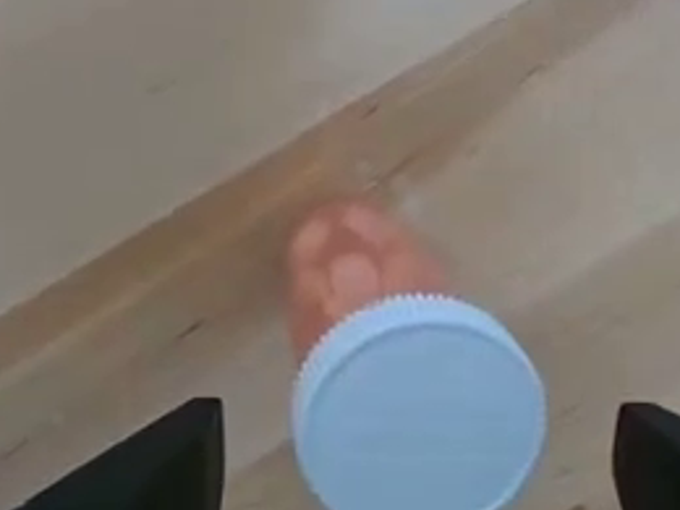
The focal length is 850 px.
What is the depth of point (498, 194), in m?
0.144
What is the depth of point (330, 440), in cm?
8.9
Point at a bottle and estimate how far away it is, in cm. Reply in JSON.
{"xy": [419, 388], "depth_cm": 8.9}
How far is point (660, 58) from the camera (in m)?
0.140
